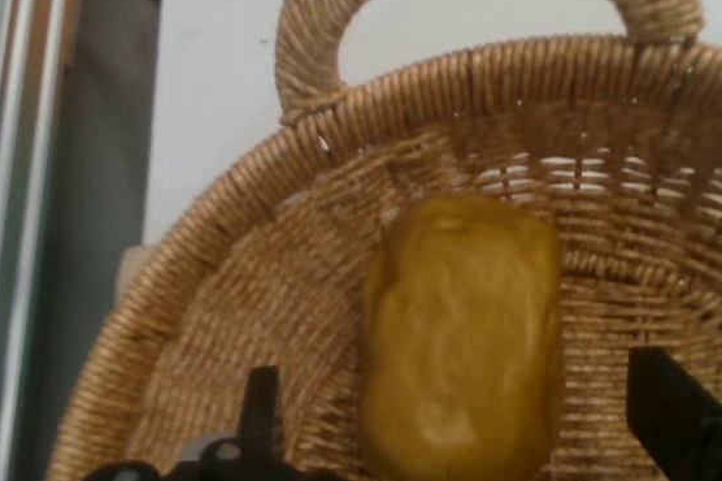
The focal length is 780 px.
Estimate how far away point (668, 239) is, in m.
0.240
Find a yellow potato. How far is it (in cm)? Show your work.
Position in the image: (460, 407)
Endpoints: (365, 351), (560, 351)
Size in the image = 560 - 365 = 195 px
Actual size ≈ 5.4 cm
Depth = focal length × actual size / size in the image = 780 × 5.4 / 195 = 21.6 cm
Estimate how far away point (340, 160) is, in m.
0.235
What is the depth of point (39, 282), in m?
0.501
